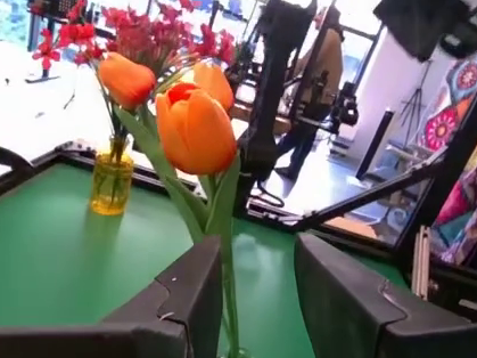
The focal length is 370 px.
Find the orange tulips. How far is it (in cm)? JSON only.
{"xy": [196, 127], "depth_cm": 15.8}
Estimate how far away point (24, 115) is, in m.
3.19
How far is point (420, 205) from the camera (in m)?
0.71
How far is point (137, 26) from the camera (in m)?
0.49
